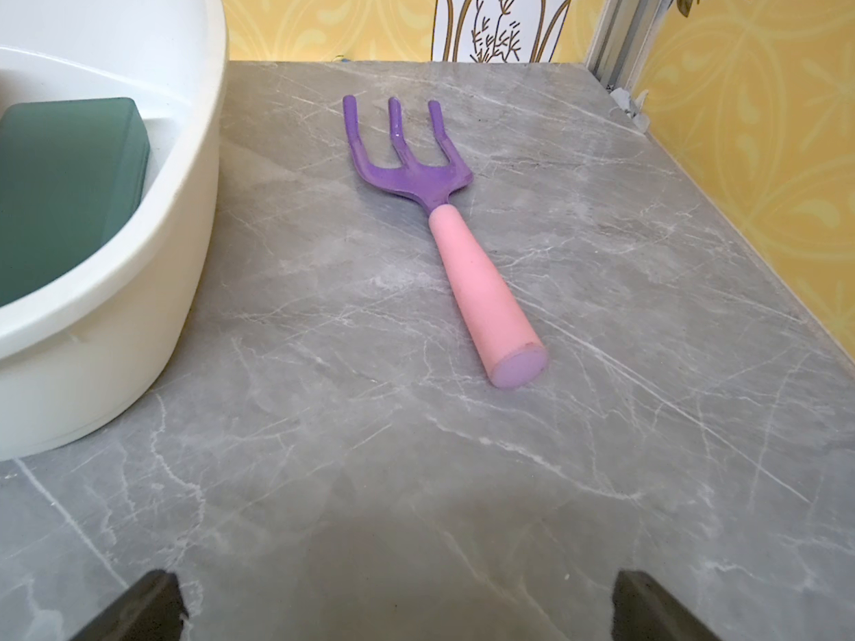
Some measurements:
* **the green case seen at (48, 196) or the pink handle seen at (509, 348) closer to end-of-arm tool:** pink handle
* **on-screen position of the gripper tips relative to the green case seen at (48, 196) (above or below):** below
